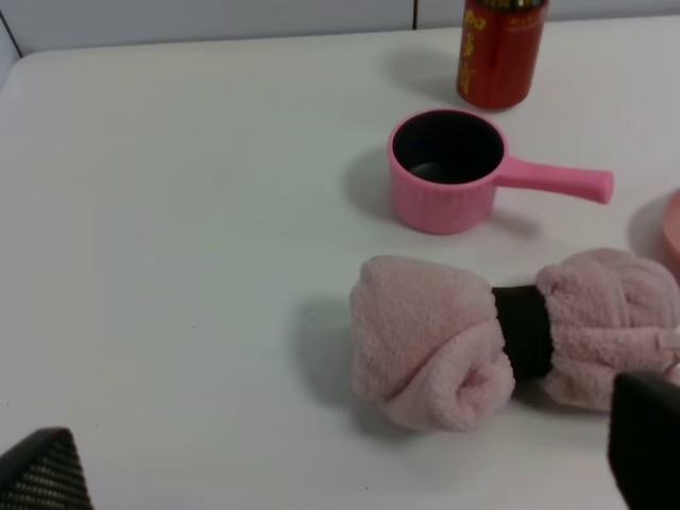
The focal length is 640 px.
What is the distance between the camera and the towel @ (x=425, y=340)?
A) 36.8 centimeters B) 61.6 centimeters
A) 36.8 centimeters
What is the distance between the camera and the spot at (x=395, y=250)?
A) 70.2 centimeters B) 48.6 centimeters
B) 48.6 centimeters
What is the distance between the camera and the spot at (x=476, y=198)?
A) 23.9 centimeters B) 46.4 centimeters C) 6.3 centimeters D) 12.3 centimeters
B) 46.4 centimeters
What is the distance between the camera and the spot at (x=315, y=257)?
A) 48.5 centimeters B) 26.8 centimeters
A) 48.5 centimeters
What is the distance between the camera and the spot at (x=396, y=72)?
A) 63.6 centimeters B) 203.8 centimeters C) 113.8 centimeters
A) 63.6 centimeters
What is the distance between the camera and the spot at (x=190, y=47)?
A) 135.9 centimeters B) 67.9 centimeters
B) 67.9 centimeters
